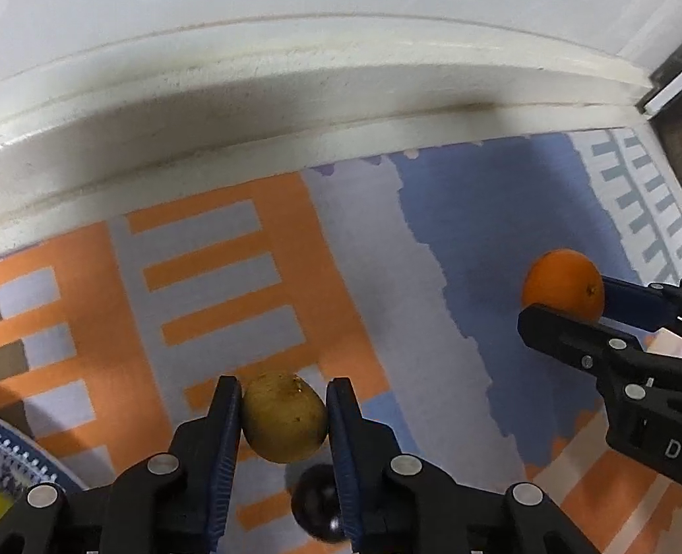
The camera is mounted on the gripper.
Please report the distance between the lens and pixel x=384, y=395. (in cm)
Approximately 16.1cm.

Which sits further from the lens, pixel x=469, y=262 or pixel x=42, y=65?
Pixel x=469, y=262.

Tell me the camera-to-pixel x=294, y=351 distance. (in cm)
Approximately 15.6cm.

